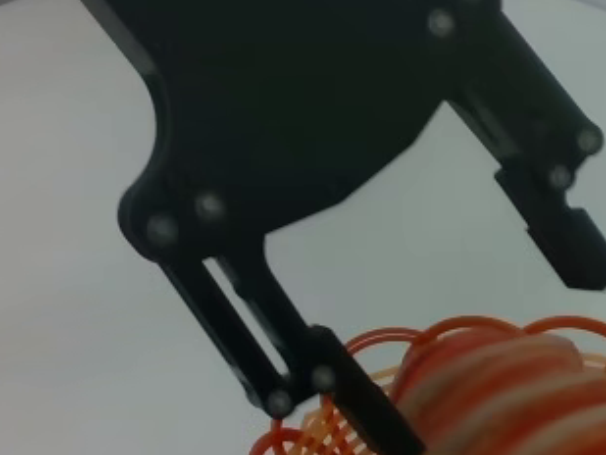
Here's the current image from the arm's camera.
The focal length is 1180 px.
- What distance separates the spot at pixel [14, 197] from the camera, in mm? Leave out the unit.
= 677
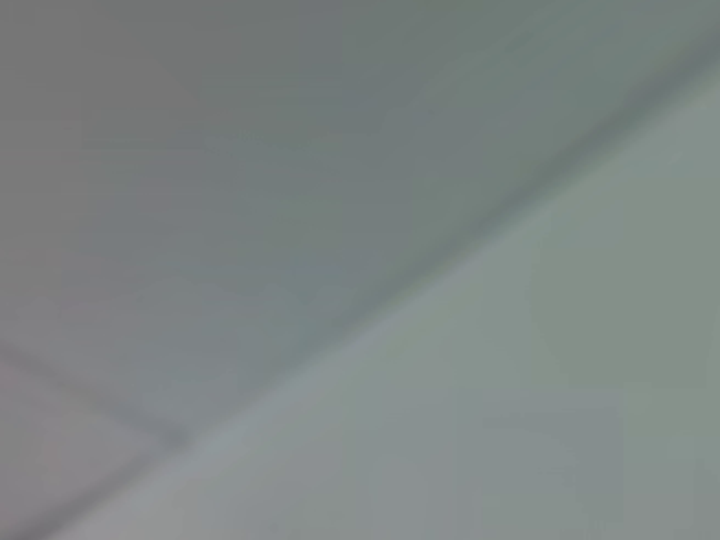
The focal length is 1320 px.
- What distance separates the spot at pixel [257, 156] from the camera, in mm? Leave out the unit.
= 548
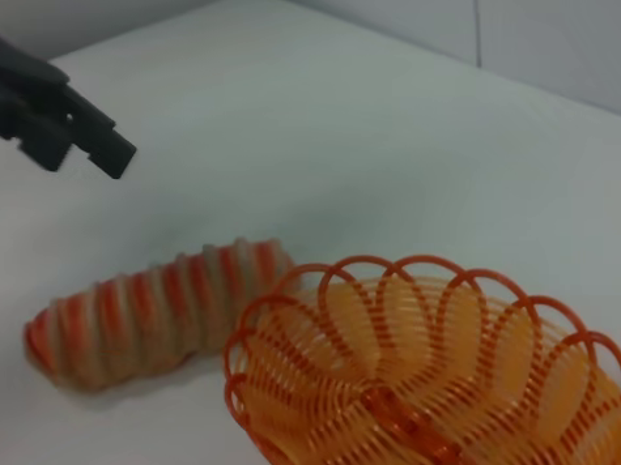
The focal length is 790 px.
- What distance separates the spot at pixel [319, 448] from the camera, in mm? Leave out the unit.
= 391
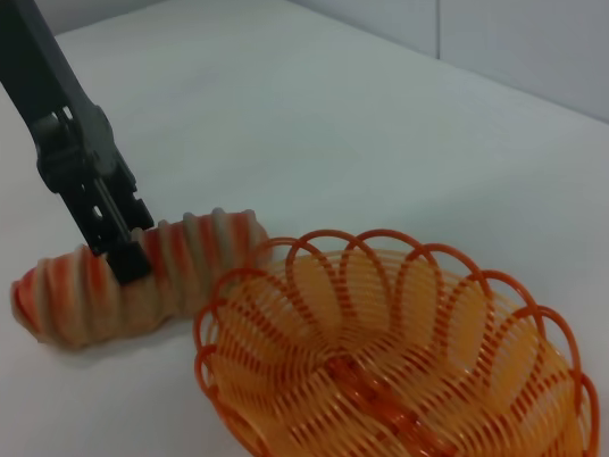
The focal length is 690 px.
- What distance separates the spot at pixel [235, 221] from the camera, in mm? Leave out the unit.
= 435
